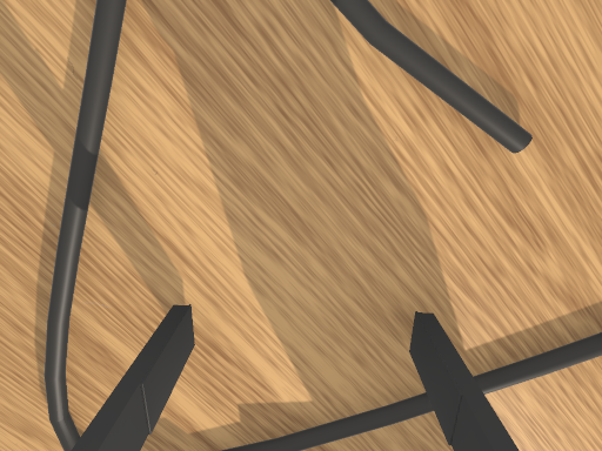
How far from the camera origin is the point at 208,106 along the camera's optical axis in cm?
9.1

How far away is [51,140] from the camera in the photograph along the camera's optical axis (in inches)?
3.73

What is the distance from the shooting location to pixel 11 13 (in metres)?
0.085

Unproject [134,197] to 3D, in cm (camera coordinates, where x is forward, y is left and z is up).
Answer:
(9.9, 4.9, 0.8)

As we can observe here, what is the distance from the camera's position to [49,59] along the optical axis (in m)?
0.088

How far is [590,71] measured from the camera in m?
0.085

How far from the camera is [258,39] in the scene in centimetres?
8.5

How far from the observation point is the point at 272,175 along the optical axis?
96 millimetres

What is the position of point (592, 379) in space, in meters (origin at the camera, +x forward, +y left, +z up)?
(0.113, -0.099, -0.052)

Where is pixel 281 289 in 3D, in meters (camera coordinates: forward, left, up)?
(0.107, 0.006, -0.020)

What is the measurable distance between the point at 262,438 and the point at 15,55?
144 mm

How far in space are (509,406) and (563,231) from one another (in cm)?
6.5

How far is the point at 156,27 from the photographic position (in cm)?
8.5

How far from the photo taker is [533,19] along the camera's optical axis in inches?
3.23
